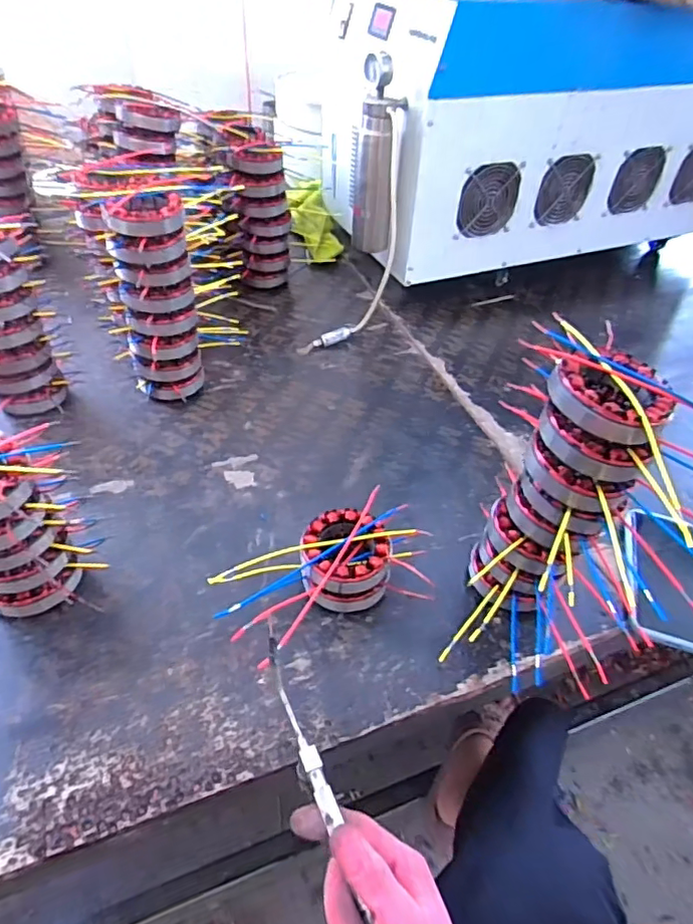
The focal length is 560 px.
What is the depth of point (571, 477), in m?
0.451
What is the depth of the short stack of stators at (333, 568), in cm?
54.6
